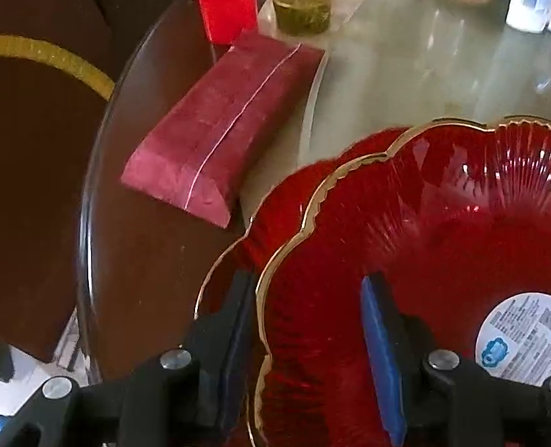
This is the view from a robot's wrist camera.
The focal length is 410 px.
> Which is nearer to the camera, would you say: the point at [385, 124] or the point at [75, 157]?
The point at [385, 124].
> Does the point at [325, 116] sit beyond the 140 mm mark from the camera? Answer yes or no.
Yes.
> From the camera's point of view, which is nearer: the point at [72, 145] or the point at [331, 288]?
The point at [331, 288].
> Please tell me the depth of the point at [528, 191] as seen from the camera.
132 mm.
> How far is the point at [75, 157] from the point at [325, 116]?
821 mm.
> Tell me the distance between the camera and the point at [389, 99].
278 mm.
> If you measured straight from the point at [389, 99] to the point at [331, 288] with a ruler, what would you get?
199 mm.
